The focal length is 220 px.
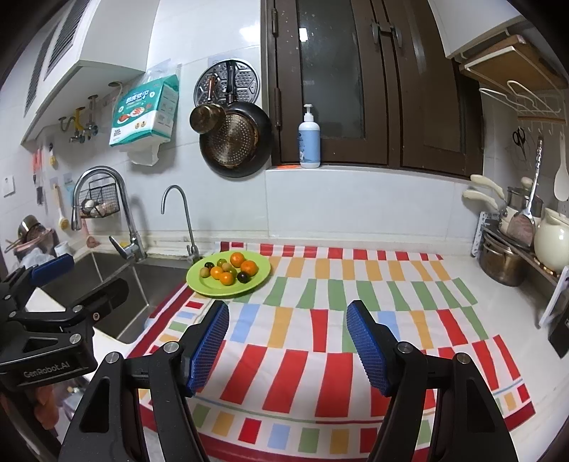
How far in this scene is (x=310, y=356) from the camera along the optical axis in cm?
31.7

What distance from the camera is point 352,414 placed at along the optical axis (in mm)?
213

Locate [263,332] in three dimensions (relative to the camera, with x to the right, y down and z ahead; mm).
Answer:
(-44, 158, 371)

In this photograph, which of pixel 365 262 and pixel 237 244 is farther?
pixel 237 244

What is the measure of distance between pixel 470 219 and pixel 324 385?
2.261 feet

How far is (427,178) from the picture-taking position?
0.528m

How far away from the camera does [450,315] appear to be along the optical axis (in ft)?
1.166

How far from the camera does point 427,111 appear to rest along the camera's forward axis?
49.6 cm

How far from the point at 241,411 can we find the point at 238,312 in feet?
0.712

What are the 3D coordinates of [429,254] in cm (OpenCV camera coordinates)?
(44.5, 3.3, 58.9)

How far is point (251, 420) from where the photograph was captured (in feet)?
0.701

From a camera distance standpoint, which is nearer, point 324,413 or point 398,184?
point 324,413

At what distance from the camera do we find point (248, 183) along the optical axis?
0.621 meters

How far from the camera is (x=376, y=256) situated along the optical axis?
1.993 ft

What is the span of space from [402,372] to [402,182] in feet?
1.996

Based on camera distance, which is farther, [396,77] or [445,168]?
[445,168]

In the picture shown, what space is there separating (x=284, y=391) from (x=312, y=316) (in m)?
0.173
